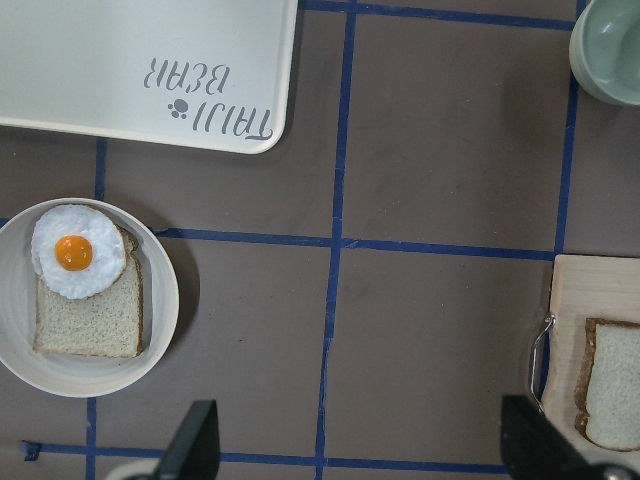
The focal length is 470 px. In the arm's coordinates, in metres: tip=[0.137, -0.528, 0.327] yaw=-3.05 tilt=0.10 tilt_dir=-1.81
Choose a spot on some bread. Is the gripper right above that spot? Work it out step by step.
Bread: at (607, 390)
Where the gripper would land: (324, 291)
Error right in the picture ≈ 0.293 m
Error up in the picture ≈ -0.111 m
Picture right, in the arm's axes = (cos(yaw), sin(yaw)) = (cos(-3.05), sin(-3.05)) = (-0.996, -0.091)
Picture up, in the arm's axes = (-sin(yaw), cos(yaw)) = (0.091, -0.996)
Move = error right × picture right + error up × picture up = 0.293 × (-0.996, -0.091) + (-0.111) × (0.091, -0.996) = (-0.302, 0.084) m
Target = tip + move = (0.137, -0.528) + (-0.302, 0.084) = (-0.165, -0.444) m
Distance to move = √((-0.302)² + 0.084²) = 0.313 m
Lined up (within 0.02 m)? 0.313 ≥ 0.02, so no
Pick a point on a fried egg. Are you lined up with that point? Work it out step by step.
Fried egg: at (78, 259)
Where the gripper would land: (324, 291)
Error right in the picture ≈ -0.238 m
Error up in the picture ≈ 0.041 m
Picture right, in the arm's axes = (cos(yaw), sin(yaw)) = (cos(-3.05), sin(-3.05)) = (-0.996, -0.091)
Picture up, in the arm's axes = (-sin(yaw), cos(yaw)) = (0.091, -0.996)
Move = error right × picture right + error up × picture up = -0.238 × (-0.996, -0.091) + 0.041 × (0.091, -0.996) = (0.241, -0.019) m
Target = tip + move = (0.137, -0.528) + (0.241, -0.019) = (0.378, -0.547) m
Distance to move = √(0.241² + (-0.019)²) = 0.242 m
Lined up (within 0.02 m)? 0.242 ≥ 0.02, so no
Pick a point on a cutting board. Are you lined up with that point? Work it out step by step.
Cutting board: at (598, 287)
Where the gripper would land: (324, 291)
Error right in the picture ≈ 0.287 m
Error up in the picture ≈ -0.003 m
Picture right, in the arm's axes = (cos(yaw), sin(yaw)) = (cos(-3.05), sin(-3.05)) = (-0.996, -0.091)
Picture up, in the arm's axes = (-sin(yaw), cos(yaw)) = (0.091, -0.996)
Move = error right × picture right + error up × picture up = 0.287 × (-0.996, -0.091) + (-0.003) × (0.091, -0.996) = (-0.286, -0.023) m
Target = tip + move = (0.137, -0.528) + (-0.286, -0.023) = (-0.149, -0.551) m
Distance to move = √((-0.286)² + (-0.023)²) = 0.287 m
Lined up (within 0.02 m)? 0.287 ≥ 0.02, so no
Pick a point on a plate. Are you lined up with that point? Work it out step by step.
Plate: at (67, 375)
Where the gripper would land: (324, 291)
Error right in the picture ≈ -0.268 m
Error up in the picture ≈ -0.080 m
Picture right, in the arm's axes = (cos(yaw), sin(yaw)) = (cos(-3.05), sin(-3.05)) = (-0.996, -0.091)
Picture up, in the arm's axes = (-sin(yaw), cos(yaw)) = (0.091, -0.996)
Move = error right × picture right + error up × picture up = -0.268 × (-0.996, -0.091) + (-0.080) × (0.091, -0.996) = (0.260, 0.104) m
Target = tip + move = (0.137, -0.528) + (0.260, 0.104) = (0.397, -0.424) m
Distance to move = √(0.260² + 0.104²) = 0.280 m
Lined up (within 0.02 m)? 0.280 ≥ 0.02, so no
